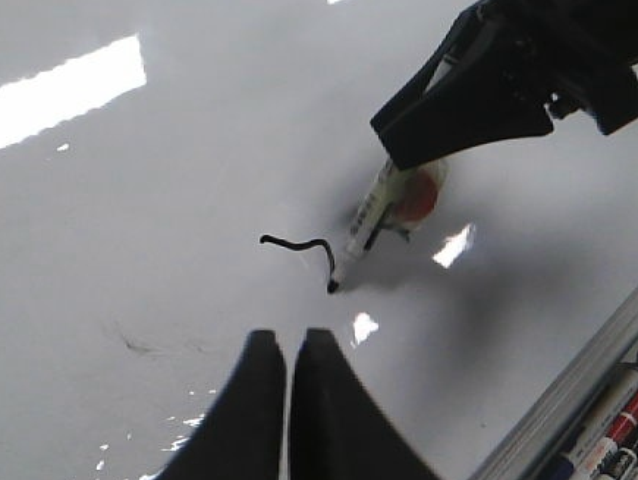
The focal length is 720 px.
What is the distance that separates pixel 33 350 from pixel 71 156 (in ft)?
0.29

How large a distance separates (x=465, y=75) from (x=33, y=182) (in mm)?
193

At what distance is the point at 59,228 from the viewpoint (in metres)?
0.31

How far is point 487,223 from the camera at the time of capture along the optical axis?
1.442 feet

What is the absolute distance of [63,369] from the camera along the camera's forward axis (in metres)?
0.30

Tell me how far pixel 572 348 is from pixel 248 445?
0.39 metres

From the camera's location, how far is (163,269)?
1.084 feet

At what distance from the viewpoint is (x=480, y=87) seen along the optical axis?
0.30 meters

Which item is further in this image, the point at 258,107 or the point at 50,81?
the point at 258,107

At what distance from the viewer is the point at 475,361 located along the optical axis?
40.0 cm

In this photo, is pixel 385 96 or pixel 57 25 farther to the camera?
pixel 385 96

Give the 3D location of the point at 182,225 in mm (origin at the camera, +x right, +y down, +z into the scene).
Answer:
(-65, -7, 343)

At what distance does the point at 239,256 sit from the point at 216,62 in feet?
0.36

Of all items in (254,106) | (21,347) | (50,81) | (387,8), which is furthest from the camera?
(387,8)

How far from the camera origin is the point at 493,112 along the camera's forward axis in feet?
1.02

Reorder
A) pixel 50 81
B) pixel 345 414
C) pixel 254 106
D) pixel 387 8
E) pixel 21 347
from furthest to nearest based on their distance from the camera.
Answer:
pixel 387 8 → pixel 254 106 → pixel 50 81 → pixel 21 347 → pixel 345 414

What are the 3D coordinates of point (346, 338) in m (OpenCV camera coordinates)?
(0.014, 0.048, 0.366)

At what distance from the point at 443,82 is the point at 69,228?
17.5 cm

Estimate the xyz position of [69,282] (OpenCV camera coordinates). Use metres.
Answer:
(-0.106, 0.018, 0.308)

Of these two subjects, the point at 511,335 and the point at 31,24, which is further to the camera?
the point at 511,335

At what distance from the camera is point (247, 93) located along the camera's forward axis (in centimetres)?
38.9

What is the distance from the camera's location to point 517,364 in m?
0.41

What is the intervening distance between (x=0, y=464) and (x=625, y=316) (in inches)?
14.34
